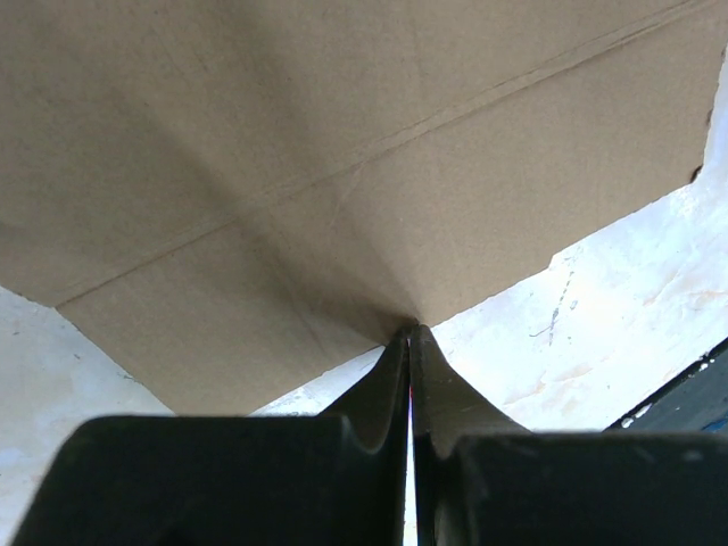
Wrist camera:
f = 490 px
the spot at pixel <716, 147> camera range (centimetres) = 15
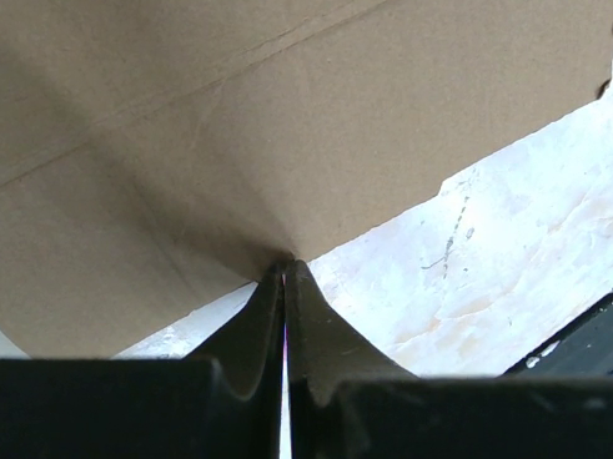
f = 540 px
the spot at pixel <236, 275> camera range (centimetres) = 14
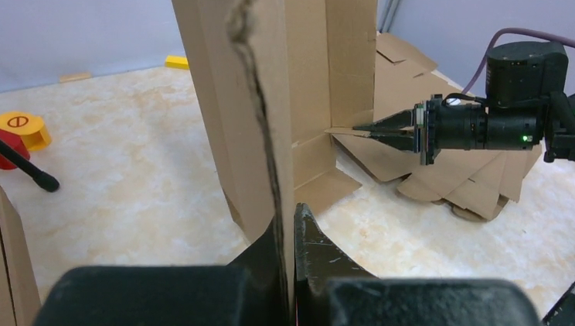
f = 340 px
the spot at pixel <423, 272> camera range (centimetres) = 43
